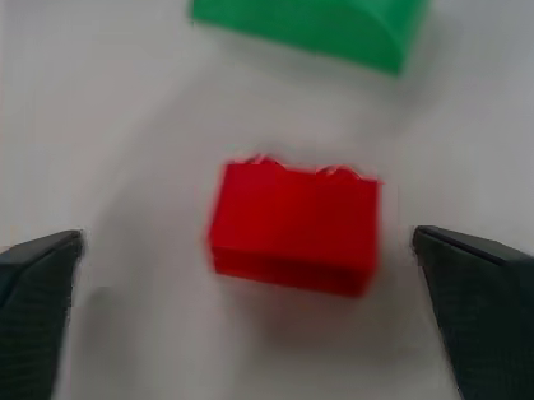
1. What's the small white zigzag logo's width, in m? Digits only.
not in this picture
